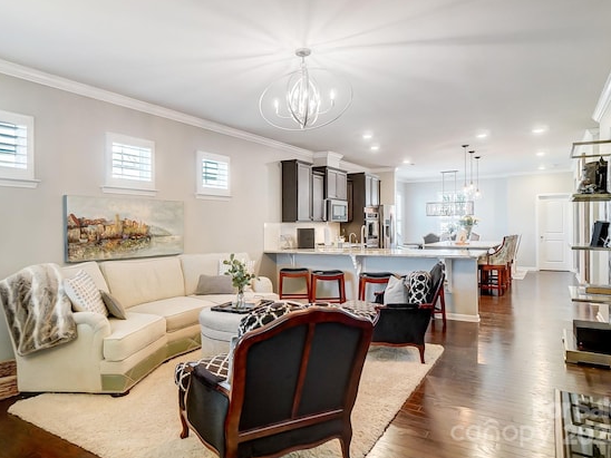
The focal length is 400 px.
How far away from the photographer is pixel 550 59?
3.63 meters

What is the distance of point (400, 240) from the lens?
1289 centimetres

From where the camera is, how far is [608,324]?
4132mm

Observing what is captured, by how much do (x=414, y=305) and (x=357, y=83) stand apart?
7.53 ft

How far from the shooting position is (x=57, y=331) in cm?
304

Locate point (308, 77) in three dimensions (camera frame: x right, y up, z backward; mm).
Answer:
(22, 1382, -3654)

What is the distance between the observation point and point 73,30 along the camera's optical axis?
290cm

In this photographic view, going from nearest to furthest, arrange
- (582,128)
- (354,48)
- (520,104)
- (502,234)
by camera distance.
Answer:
(354,48) < (520,104) < (582,128) < (502,234)

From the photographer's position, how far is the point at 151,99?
4541 mm

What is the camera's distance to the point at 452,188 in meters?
12.7

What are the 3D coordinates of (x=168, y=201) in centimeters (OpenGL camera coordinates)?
(-172, 35, -498)

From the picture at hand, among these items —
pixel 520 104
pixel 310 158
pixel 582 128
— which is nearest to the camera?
pixel 520 104

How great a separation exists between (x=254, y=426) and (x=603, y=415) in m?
2.56

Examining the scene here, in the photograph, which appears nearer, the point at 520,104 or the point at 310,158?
the point at 520,104

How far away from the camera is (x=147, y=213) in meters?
4.69

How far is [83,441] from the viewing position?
2.42m

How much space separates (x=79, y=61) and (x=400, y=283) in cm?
366

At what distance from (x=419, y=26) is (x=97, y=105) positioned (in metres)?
3.31

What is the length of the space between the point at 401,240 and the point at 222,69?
34.0 feet

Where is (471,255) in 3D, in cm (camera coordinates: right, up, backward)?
(216, -35, -534)

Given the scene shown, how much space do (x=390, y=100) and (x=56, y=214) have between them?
3788 mm

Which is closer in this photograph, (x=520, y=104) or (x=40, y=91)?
(x=40, y=91)
